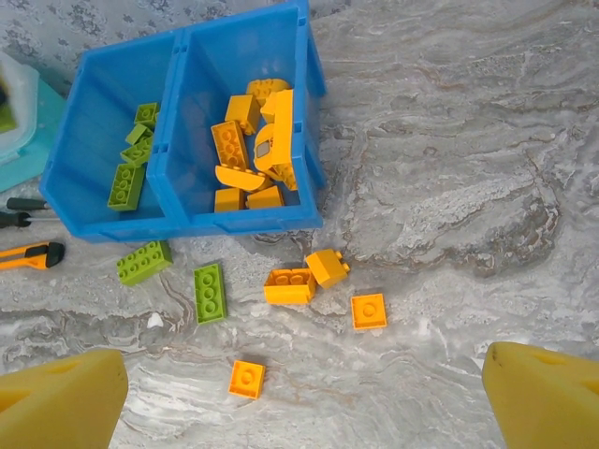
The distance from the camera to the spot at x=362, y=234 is 15.8 in.
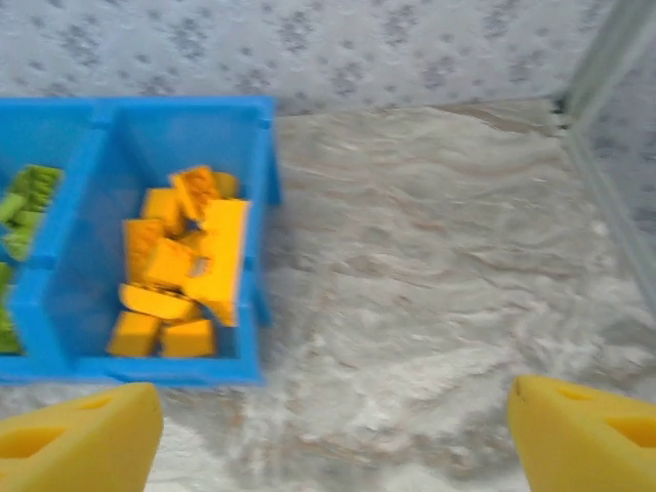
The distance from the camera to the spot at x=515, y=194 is 17.5 in.
